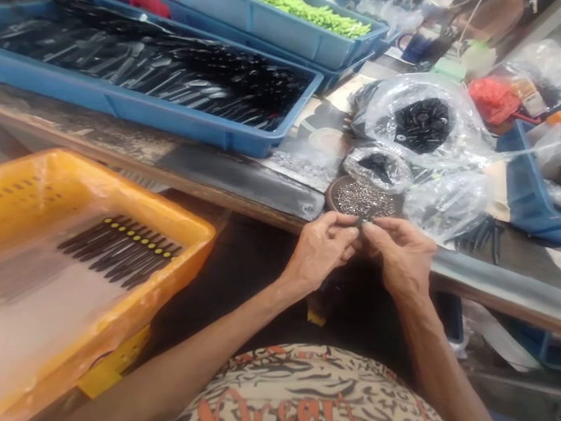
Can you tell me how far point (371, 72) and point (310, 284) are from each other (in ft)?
2.686

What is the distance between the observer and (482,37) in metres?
1.261

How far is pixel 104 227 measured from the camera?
656 mm

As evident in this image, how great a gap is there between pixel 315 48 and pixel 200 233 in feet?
1.637

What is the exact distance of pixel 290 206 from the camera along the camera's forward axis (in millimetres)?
321

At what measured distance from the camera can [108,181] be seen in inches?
18.77

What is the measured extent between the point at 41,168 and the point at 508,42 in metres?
6.407

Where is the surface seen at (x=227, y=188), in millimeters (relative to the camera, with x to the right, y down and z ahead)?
(-64, -38, 322)

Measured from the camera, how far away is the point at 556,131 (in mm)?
354

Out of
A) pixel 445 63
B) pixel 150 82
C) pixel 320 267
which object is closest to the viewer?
pixel 320 267

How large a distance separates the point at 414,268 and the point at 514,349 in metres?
1.049

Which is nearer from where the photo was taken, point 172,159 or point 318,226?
point 318,226

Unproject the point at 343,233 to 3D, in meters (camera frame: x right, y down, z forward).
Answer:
(0.071, 0.034, 0.279)

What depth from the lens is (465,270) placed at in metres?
0.321

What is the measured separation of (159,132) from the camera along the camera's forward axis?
1.194 ft

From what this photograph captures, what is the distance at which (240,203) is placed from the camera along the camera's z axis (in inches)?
13.11

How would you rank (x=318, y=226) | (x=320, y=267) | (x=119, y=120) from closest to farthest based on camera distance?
(x=320, y=267)
(x=318, y=226)
(x=119, y=120)

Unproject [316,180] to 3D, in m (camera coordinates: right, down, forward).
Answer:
(0.055, -0.059, 0.368)

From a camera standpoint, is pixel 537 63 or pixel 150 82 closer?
pixel 150 82

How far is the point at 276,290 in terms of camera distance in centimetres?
24.6

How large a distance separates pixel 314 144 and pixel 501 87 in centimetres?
79.4

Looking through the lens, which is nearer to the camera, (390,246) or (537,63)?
(390,246)

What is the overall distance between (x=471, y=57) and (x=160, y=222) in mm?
1301
